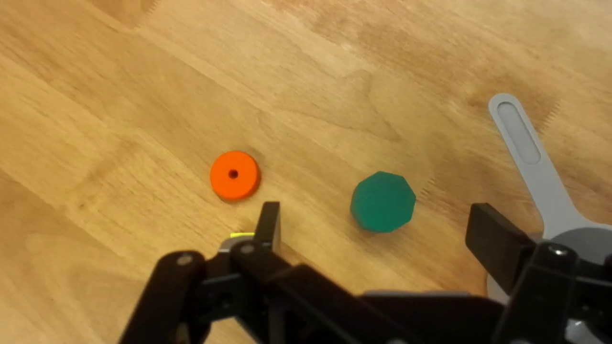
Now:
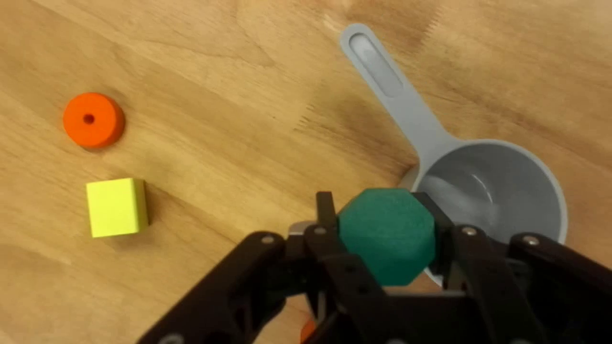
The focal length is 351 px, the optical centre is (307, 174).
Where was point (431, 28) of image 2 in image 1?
[550, 119]
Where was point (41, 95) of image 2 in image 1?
[191, 149]
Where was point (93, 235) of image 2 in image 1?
hidden
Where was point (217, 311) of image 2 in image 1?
on the gripper
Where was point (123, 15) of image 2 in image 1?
[270, 87]
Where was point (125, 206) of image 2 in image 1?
hidden
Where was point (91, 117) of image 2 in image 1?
[235, 173]
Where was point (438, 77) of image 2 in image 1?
[557, 164]
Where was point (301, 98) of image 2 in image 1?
[423, 172]
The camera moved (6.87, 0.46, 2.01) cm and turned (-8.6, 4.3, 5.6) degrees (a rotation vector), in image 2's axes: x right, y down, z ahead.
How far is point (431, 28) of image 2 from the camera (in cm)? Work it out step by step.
Same point in image 1: (550, 119)
Lens distortion: small
Without the rotation = (550, 119) rotated by (8.6, -4.3, -5.6) degrees = (513, 45)
Disparity in x = 513 - 431 = 82 px
Pixels from centre = 513 - 307 = 206 px
Depth = (focal length * move right - pixels from centre * move ahead) / disparity = (351 * 6.87 - 206 * 2.01) / 82 = (2411.37 - 414.06) / 82 = 1997.31 / 82 = 24.4 cm
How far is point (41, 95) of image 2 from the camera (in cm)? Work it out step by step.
Same point in image 1: (191, 149)
Lens distortion: small
Without the rotation = (191, 149) rotated by (8.6, -4.3, -5.6) degrees = (154, 107)
Disparity in x = 154 - 41 = 113 px
Pixels from centre = 154 - 307 = -153 px
Depth = (focal length * move right - pixels from centre * move ahead) / disparity = (351 * 6.87 - (-153) * 2.01) / 113 = (2411.37 - (-307.53)) / 113 = 2718.9 / 113 = 24.1 cm
